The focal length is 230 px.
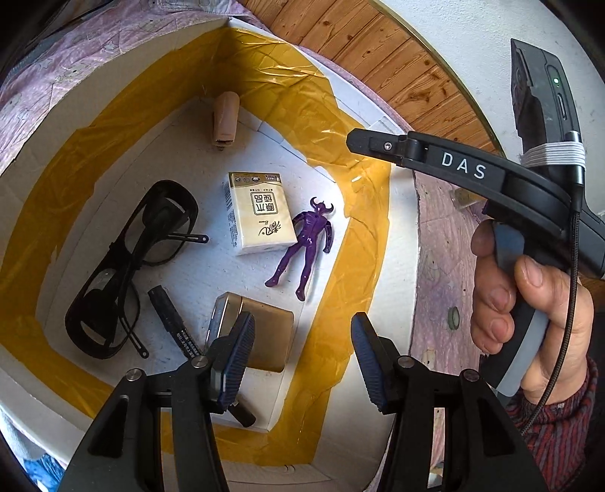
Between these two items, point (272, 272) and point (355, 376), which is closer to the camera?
point (355, 376)

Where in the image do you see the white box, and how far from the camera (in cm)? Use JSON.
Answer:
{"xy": [382, 125], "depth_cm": 20.3}

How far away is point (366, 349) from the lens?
0.09 m

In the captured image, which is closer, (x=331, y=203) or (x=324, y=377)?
(x=324, y=377)

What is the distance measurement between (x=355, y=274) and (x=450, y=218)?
0.51m

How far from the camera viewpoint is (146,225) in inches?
5.56

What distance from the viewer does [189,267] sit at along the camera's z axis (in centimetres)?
17.7

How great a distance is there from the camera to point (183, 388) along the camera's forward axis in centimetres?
6.0

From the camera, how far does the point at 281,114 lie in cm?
22.6

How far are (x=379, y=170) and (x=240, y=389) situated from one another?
9.90 inches

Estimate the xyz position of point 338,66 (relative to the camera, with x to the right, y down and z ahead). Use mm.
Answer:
(89, -470, 429)

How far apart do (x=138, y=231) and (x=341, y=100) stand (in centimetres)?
22.2

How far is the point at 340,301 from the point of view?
0.604 feet

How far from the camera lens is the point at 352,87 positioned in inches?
6.97

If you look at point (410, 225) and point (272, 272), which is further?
point (272, 272)

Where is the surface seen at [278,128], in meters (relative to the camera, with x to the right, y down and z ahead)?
(-0.028, -0.152, 0.244)

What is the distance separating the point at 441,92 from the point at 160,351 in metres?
0.72

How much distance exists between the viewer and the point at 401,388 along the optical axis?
0.07 m
